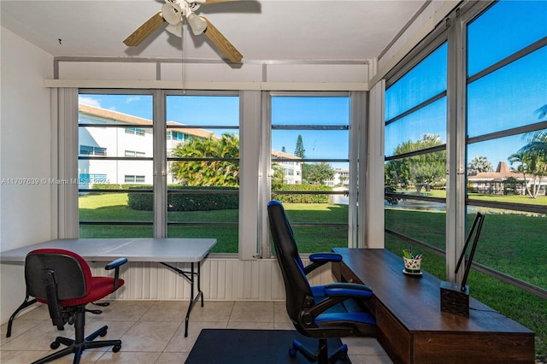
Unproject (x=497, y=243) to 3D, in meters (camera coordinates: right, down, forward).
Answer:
(1.42, 0.39, 1.73)

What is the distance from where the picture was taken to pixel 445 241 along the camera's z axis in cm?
217

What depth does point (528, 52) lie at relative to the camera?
150cm

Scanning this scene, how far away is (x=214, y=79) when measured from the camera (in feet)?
11.4

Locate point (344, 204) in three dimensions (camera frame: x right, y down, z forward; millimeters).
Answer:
(930, 295, 3564)

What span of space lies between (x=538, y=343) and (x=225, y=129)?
3328 mm

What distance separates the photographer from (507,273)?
5.39 feet

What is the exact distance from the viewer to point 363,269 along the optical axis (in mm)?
2236

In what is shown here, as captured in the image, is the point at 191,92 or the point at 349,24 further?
the point at 191,92

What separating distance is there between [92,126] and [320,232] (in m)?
3.27

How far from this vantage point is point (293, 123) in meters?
3.55

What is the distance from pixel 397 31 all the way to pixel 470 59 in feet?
3.78

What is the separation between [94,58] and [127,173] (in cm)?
150

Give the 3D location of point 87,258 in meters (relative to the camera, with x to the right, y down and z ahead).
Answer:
(-1.76, 0.73, 2.60)

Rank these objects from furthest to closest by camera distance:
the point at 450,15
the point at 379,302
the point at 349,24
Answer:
the point at 349,24
the point at 450,15
the point at 379,302

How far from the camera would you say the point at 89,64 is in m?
3.47

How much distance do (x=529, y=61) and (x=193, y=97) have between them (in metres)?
3.22

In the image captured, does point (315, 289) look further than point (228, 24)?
No

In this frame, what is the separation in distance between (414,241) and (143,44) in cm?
365

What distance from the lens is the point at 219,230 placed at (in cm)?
357

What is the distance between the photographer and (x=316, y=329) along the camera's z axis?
1700mm

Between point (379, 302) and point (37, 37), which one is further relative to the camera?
point (37, 37)

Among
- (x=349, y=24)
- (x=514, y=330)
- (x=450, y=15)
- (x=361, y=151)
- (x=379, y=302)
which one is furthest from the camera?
(x=361, y=151)
